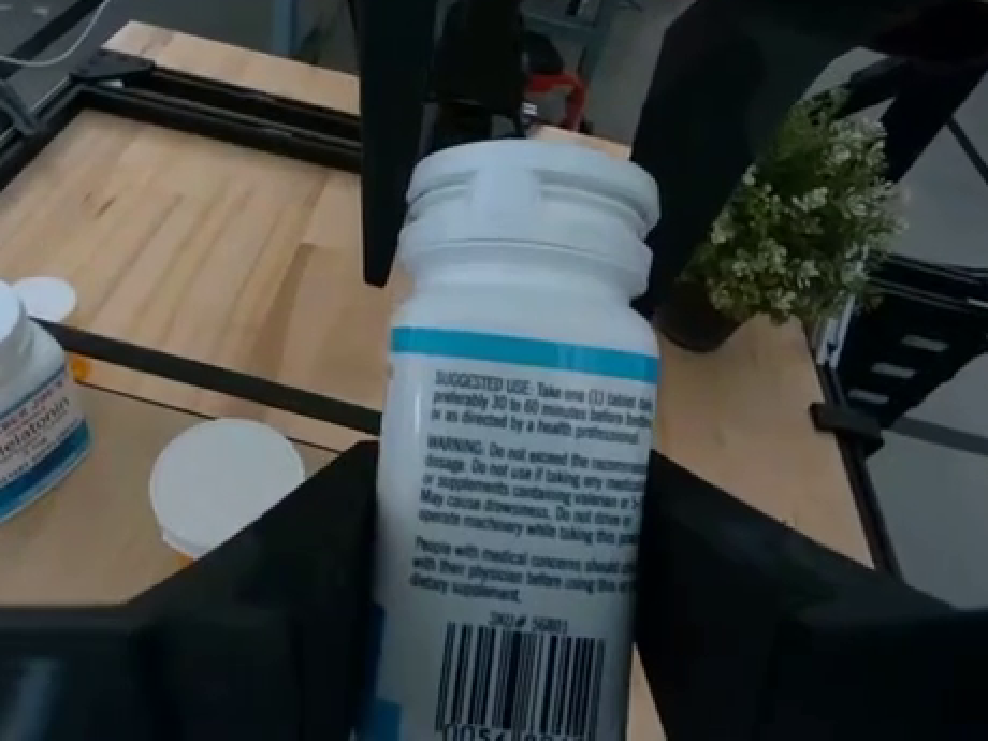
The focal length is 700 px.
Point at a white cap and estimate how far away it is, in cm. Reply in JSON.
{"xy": [230, 469], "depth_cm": 21.1}
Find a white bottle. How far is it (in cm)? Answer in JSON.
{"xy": [516, 422], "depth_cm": 8.4}
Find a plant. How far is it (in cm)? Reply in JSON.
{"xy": [808, 222], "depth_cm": 45.4}
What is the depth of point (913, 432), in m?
1.813
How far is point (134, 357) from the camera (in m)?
0.270
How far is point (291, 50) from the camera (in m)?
2.347
